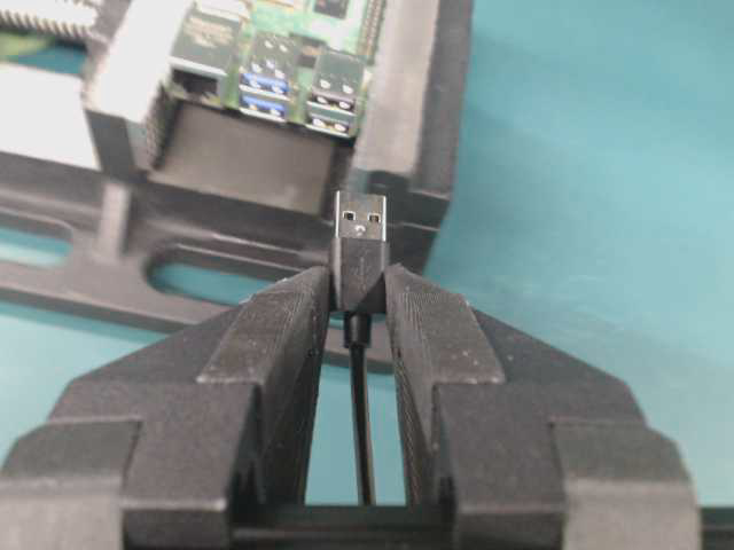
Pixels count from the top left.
**Which is farther from the spot the photo was taken from, the surface at (111, 465) or the surface at (630, 92)?
a. the surface at (630, 92) b. the surface at (111, 465)**
a.

**closest to cam between the surface at (43, 260) and the surface at (717, 50)?
a. the surface at (717, 50) b. the surface at (43, 260)**
b.

**Distance of the surface at (545, 30) from camera < 50 cm?
a. No b. Yes**
b.

**What's the distance from my viewpoint to the surface at (543, 133)?
a. 55.3 cm b. 27.8 cm**
b.

